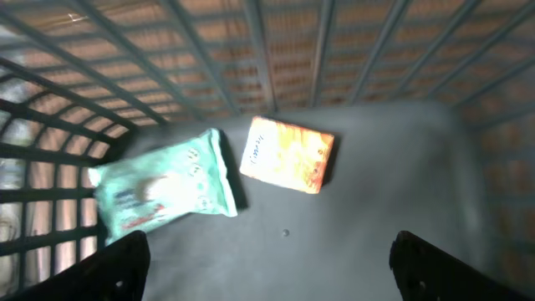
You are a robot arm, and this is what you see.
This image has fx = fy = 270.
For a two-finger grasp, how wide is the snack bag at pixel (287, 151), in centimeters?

7.1

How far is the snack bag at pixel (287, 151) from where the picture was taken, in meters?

0.238

